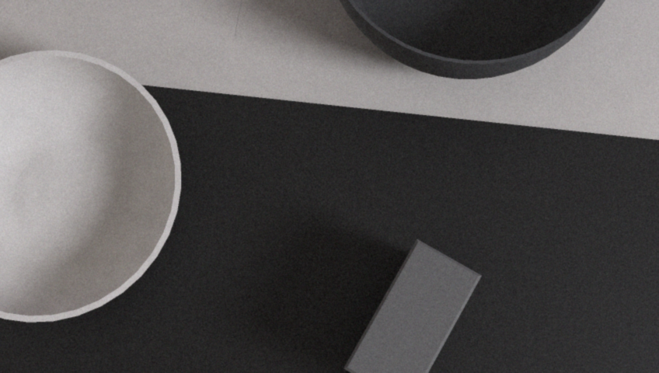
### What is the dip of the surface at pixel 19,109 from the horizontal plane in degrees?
44 deg

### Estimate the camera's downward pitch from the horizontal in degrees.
79 deg

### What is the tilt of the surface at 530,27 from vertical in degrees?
90 deg

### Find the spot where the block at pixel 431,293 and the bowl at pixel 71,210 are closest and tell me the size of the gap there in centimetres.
10 centimetres

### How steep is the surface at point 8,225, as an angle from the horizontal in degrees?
3 deg

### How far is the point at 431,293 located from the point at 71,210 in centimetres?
20 centimetres

